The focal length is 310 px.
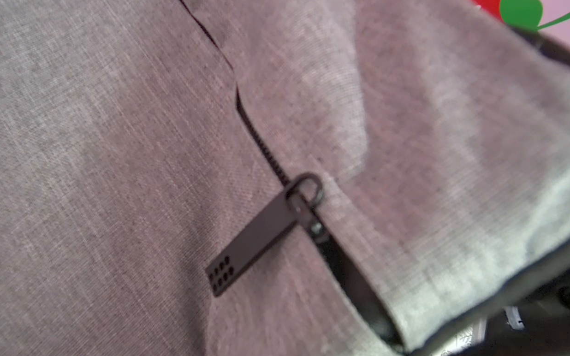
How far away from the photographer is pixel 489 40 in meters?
0.075

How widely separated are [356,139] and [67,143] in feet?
0.289

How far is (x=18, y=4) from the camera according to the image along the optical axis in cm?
9.8

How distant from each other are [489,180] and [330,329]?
4.2cm

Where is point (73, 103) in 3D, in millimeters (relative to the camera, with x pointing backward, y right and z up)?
(-96, -71, 23)

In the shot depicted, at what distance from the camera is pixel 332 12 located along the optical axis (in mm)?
89

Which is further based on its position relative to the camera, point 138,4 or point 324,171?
point 138,4

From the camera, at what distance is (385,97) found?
0.254ft

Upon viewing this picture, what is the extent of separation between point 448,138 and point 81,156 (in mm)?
102

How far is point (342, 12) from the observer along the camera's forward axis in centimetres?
8.9

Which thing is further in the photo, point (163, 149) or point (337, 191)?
point (163, 149)

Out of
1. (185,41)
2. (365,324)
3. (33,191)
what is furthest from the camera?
(185,41)

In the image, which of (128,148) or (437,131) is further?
(128,148)

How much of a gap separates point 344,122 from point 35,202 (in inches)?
3.63

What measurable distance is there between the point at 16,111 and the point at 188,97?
5.5cm

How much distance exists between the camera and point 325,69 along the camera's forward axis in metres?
0.082

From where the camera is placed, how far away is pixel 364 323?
0.214 feet

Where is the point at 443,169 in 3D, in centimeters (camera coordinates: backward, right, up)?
(-6.7, 3.1, 0.1)

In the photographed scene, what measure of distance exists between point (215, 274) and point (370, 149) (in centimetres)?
5.2

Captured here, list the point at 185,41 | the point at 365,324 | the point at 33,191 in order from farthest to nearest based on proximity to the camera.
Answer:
the point at 185,41, the point at 33,191, the point at 365,324

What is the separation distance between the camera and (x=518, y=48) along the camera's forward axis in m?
0.072

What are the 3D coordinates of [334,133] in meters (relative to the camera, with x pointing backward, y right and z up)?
(-0.077, 0.011, 0.010)

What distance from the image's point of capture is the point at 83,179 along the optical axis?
9.1 centimetres
